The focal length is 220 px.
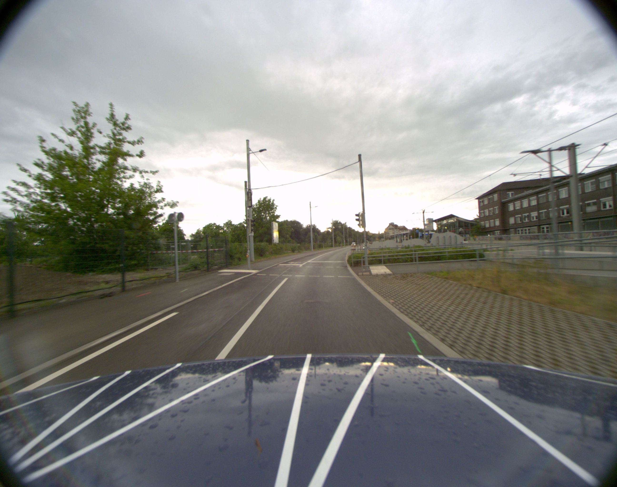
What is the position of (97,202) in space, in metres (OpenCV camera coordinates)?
(-14.00, -2.83, 14.28)

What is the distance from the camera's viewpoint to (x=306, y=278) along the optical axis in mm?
10704

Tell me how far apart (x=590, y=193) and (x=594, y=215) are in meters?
4.32

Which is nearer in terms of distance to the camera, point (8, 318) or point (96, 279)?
point (8, 318)

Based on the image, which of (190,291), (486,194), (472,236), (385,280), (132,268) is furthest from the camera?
(472,236)

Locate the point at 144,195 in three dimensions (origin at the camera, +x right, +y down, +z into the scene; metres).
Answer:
(-12.97, -3.96, 17.05)

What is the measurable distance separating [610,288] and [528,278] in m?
1.60

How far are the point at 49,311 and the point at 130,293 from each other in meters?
2.07

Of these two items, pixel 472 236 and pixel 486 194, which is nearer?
pixel 486 194

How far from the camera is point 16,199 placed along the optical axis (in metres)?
14.1

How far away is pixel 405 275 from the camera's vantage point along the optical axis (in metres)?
10.0

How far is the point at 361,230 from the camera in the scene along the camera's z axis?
12047 millimetres

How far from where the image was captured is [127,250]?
1462 centimetres

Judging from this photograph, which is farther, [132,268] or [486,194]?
[486,194]

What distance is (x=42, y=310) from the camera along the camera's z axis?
5510 millimetres

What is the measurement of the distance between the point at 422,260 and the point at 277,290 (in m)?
10.1

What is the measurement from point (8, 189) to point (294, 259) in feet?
67.6

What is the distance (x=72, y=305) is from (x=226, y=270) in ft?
24.6

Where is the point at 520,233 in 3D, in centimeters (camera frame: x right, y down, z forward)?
(5726, -344, 5872)

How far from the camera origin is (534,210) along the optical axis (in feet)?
176

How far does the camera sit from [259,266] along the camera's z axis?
52.3 ft

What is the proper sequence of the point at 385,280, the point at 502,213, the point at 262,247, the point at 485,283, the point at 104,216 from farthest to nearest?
1. the point at 502,213
2. the point at 262,247
3. the point at 104,216
4. the point at 385,280
5. the point at 485,283

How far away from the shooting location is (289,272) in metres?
12.6
